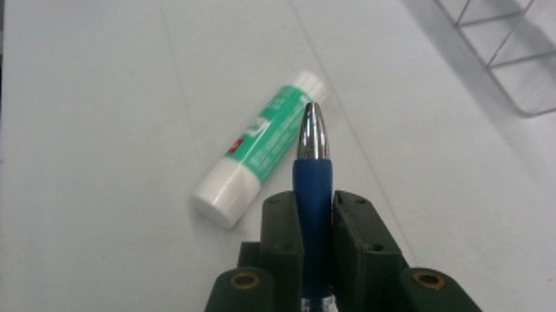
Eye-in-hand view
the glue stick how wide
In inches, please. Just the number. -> 0.9
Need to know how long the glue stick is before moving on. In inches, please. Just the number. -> 3.8
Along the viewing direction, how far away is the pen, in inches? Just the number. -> 3.6
